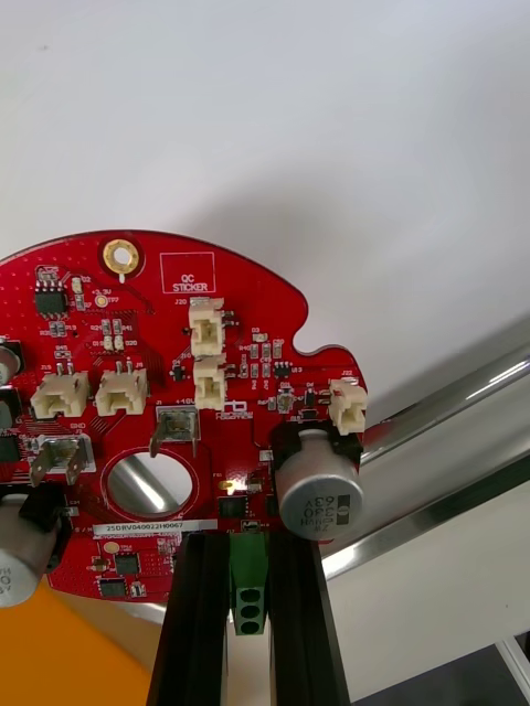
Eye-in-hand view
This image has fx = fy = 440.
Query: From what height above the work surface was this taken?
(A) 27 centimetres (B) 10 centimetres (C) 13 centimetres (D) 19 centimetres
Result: C
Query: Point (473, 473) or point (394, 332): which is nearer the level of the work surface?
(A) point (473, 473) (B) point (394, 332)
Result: B
